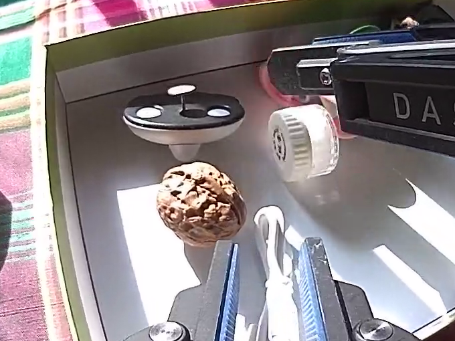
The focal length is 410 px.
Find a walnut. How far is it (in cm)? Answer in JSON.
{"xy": [198, 200], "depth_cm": 12.5}
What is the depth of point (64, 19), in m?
0.21
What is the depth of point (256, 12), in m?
0.18
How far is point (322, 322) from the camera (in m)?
0.08
